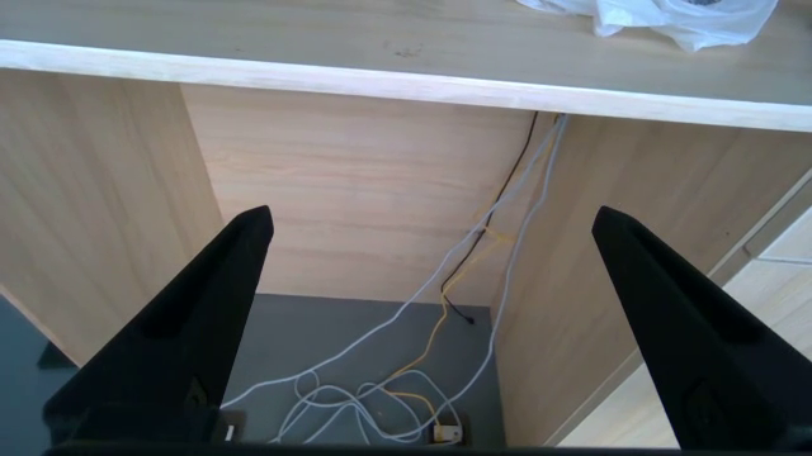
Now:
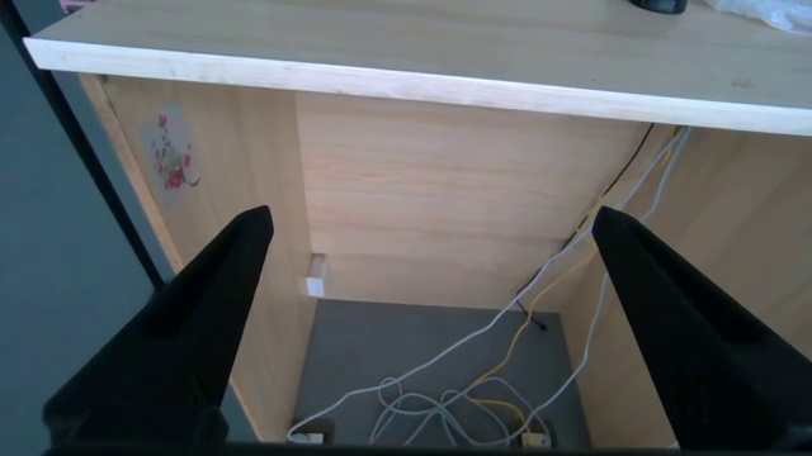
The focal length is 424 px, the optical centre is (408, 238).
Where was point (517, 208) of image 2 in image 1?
[423, 199]
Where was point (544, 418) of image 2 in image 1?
[460, 411]
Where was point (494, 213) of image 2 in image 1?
[402, 205]
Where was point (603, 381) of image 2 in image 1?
[513, 375]
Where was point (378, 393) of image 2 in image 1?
[294, 385]
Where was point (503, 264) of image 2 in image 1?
[422, 256]
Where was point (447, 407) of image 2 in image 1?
[361, 399]
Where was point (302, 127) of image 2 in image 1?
[194, 118]
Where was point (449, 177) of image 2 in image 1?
[349, 169]
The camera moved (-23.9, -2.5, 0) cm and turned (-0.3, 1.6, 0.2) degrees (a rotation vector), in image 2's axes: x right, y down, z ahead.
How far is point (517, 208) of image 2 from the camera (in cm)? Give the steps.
In image 1: (423, 199)
Lens distortion: small
With the camera's turn undone = (423, 199) rotated by (0.3, -1.6, -0.2) degrees = (411, 197)
Parallax in x = 411 - 517 = -106 px
Pixels from centre = 411 - 408 = 3 px
Depth = (focal length × move right - pixels from centre × move ahead) / parallax = (424 × (-23.9) - 3 × 0) / (-106) = (-10133.6 - 0) / (-106) = -10133.6 / (-106) = 95.6 cm
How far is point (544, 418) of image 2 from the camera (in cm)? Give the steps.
In image 1: (460, 411)
Lens distortion: small
With the camera's turn undone = (460, 411) rotated by (0.3, -1.6, -0.2) degrees = (449, 408)
Parallax in x = 449 - 544 = -95 px
Pixels from centre = 449 - 408 = 41 px
Depth = (focal length × move right - pixels from centre × move ahead) / parallax = (424 × (-23.9) - 41 × 0) / (-95) = (-10133.6 - 0) / (-95) = -10133.6 / (-95) = 106.7 cm
